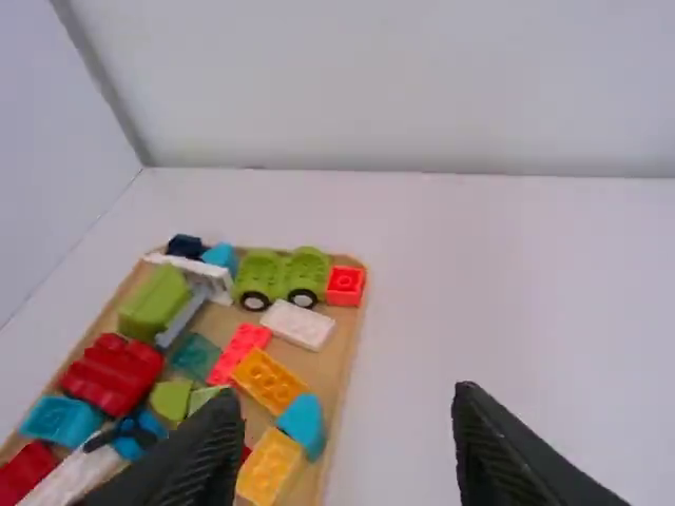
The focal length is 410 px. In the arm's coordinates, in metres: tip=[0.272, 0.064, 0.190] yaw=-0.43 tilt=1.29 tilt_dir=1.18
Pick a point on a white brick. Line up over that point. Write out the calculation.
White brick: at (297, 325)
Where the gripper would land: below the image
Gap right in the image: about -0.072 m
Gap up in the image: about 0.190 m
Image right, in the arm's axes = (cos(yaw), sin(yaw)) = (cos(-0.43), sin(-0.43)) = (0.909, -0.417)
Image up, in the arm's axes = (-sin(yaw), cos(yaw)) = (0.417, 0.909)
Move = gap right * image right + gap up * image up = -0.072 * (0.909, -0.417) + 0.190 * (0.417, 0.909) = (0.014, 0.203) m
Goal = tip + move = (0.272, 0.064) + (0.014, 0.203) = (0.286, 0.267) m
Distance to move = sqrt(0.014^2 + 0.203^2) = 0.203 m
Lined up before the move (within 0.02 m)? 0.203 >= 0.02, so no
